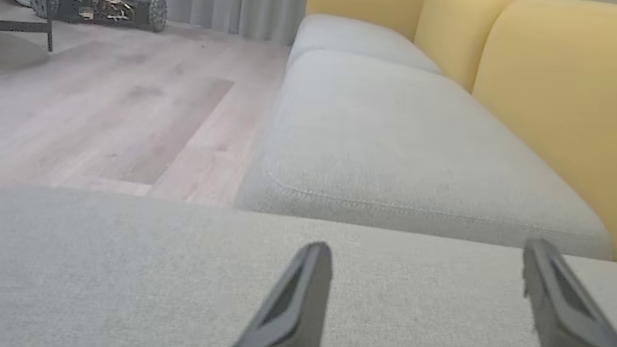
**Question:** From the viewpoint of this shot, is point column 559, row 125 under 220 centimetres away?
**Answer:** Yep.

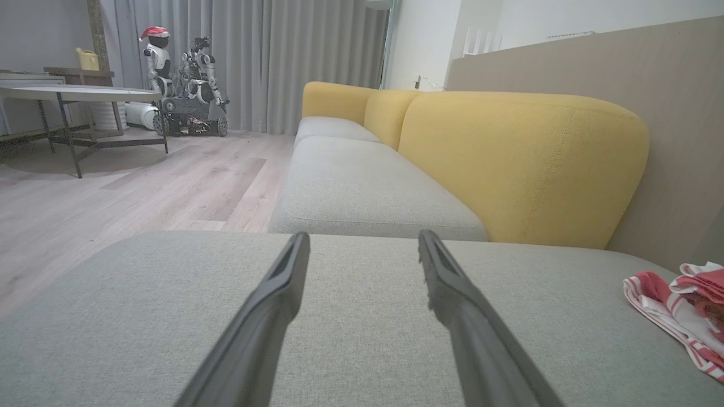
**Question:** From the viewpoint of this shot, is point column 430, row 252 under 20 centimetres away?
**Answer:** Yep.

